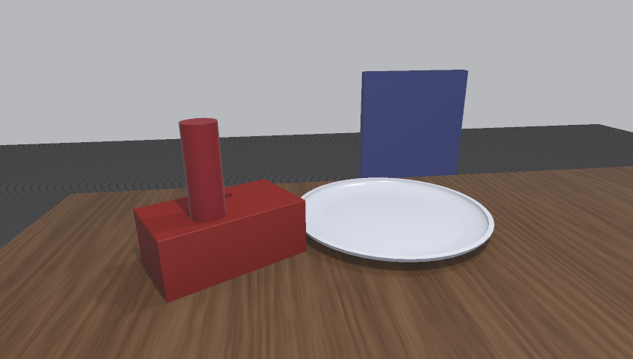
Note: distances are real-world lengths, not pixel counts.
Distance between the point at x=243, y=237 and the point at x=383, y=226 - 5.0 inches
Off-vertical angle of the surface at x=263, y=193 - 90 degrees
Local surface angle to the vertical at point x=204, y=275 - 0 degrees
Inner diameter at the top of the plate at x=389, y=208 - 6.4 inches
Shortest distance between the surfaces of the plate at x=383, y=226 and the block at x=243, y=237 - 0.2 inches
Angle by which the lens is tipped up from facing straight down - 71 degrees
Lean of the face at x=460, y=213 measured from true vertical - 76 degrees
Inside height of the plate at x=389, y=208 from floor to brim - 0.4 inches
